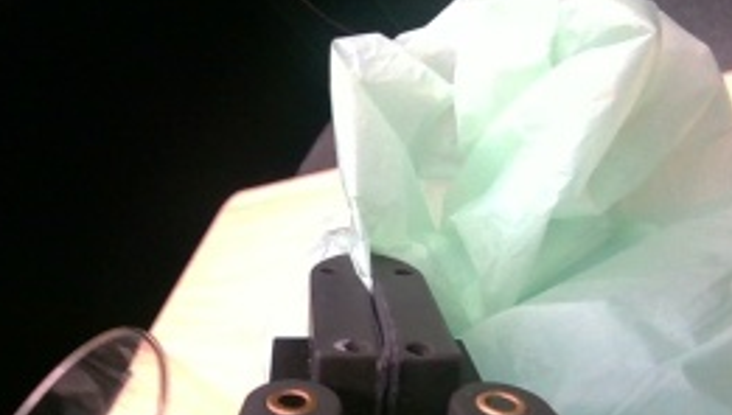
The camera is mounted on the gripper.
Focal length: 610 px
Input: Does the camera see the point at column 262, row 329 at a greater distance than the spot at column 573, row 175? Answer yes or no.
Output: Yes
Input: How far is it from the point at column 422, row 12 over to the spot at column 573, row 175 (cm)?
Output: 165.3 cm
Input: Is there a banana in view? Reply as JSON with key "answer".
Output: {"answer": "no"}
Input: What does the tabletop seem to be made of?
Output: Light-coloured wood
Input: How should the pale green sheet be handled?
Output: Gently, so it doesn't tear
